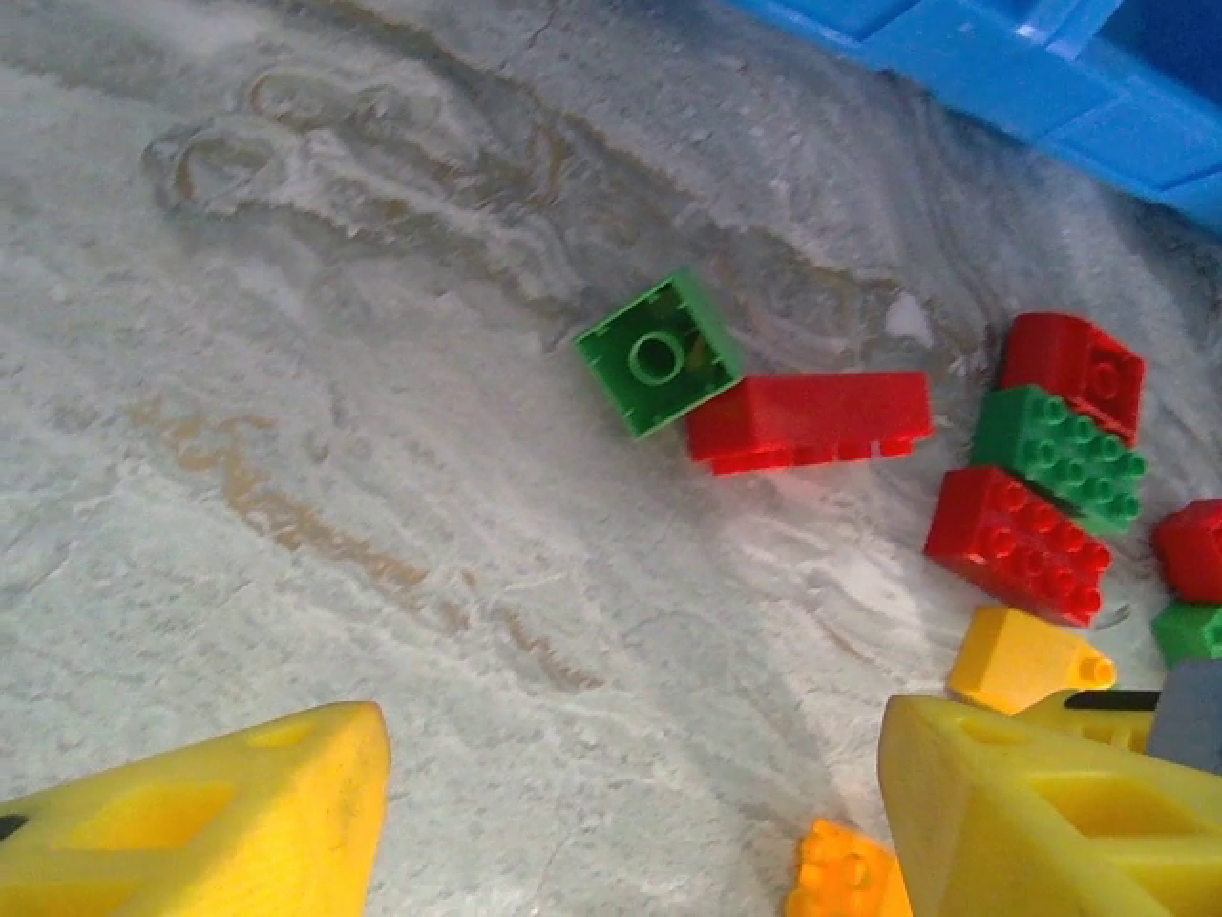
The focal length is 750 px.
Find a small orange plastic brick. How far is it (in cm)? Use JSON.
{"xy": [1016, 660], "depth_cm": 24.1}
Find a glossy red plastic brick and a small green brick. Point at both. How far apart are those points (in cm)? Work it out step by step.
Glossy red plastic brick: at (999, 535), depth ≈ 23.7 cm
Small green brick: at (663, 354), depth ≈ 19.7 cm
Difference in the image plane ≈ 12.1 cm
Depth difference = 23.7 - 19.7 = 4.0 cm
Distance = √(difference in the image plane² + depth difference²) = √(12.1² + 4.0²) = 12.7 cm
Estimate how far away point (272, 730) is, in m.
0.081
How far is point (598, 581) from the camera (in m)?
0.200
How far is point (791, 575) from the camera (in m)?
0.228
